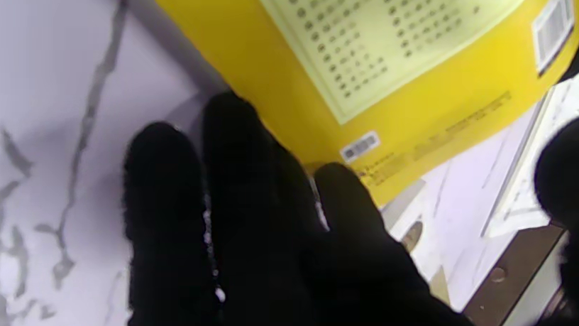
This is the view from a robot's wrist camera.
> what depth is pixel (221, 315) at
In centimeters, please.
7.8 centimeters
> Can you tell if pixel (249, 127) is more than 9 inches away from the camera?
No
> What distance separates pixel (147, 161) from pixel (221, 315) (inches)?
1.6 inches
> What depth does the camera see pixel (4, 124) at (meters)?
0.093 meters
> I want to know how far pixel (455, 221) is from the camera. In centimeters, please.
25.7 centimeters
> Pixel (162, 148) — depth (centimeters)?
9.8 centimeters
